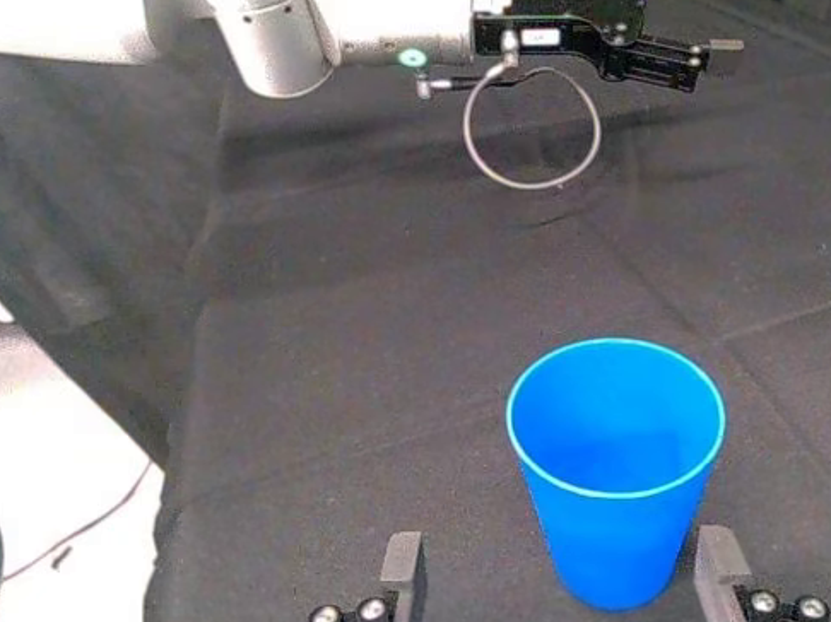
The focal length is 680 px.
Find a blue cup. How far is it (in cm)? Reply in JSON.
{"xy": [616, 421], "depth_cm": 24.3}
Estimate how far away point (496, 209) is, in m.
0.454
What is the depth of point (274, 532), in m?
0.276
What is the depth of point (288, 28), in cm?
36.7
